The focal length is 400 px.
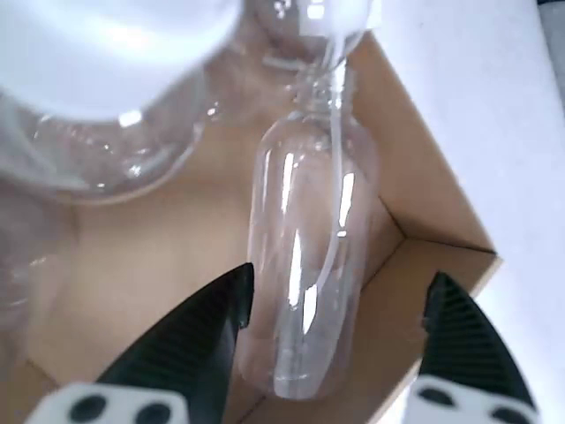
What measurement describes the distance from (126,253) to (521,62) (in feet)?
0.78

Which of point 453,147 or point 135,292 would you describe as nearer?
point 135,292

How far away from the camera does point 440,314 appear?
0.10 m

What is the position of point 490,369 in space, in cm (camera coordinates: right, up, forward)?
(4.3, -3.4, 8.6)

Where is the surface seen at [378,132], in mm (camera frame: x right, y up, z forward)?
(37, 34, 167)

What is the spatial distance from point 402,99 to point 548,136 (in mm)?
155

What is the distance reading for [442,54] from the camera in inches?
8.24

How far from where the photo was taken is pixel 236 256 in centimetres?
17.6

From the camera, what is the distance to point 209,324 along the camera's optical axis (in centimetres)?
9.7

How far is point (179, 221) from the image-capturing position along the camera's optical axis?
16.4cm

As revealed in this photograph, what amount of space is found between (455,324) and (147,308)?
11.7cm

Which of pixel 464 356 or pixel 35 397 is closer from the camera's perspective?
pixel 464 356

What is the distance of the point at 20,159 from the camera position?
0.14 metres

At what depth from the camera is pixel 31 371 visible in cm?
14.5

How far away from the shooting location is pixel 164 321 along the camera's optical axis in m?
0.10

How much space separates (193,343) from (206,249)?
8.3 centimetres

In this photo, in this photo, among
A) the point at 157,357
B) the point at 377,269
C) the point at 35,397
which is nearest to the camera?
the point at 157,357

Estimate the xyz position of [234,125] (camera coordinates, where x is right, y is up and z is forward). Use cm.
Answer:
(-2.4, 3.7, 17.1)

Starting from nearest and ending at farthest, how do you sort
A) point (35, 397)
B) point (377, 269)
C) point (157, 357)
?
1. point (157, 357)
2. point (35, 397)
3. point (377, 269)

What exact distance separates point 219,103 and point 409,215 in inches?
4.01

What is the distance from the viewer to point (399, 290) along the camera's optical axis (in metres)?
0.18

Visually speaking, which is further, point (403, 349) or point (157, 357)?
point (403, 349)

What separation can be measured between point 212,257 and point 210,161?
4.1 centimetres
